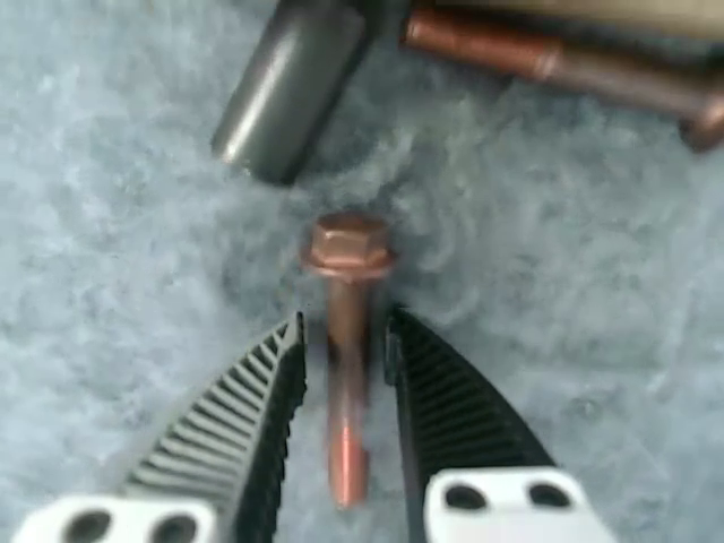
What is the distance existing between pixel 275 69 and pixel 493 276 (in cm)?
6.4

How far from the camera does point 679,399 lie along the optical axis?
0.127 metres

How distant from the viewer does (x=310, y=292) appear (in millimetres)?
116

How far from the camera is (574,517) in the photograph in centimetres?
6.9

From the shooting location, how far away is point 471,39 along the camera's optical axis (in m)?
0.094

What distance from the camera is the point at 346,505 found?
129 millimetres

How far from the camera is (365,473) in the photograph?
0.129 meters

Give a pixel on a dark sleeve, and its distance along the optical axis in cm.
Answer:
[289,96], 9.0 cm

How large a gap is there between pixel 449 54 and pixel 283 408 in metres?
0.075

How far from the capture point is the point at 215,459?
84mm

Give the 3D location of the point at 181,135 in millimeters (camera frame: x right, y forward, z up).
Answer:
(-34, 102, 27)

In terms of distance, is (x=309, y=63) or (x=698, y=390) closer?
(x=309, y=63)

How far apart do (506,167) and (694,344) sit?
63mm

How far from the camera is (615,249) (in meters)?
0.113

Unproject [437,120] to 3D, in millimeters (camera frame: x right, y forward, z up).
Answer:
(17, 104, 30)

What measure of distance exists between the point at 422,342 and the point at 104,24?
0.284 ft

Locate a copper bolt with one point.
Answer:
(348, 242)

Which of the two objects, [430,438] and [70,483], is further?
[70,483]

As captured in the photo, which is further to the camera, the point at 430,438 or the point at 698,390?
the point at 698,390
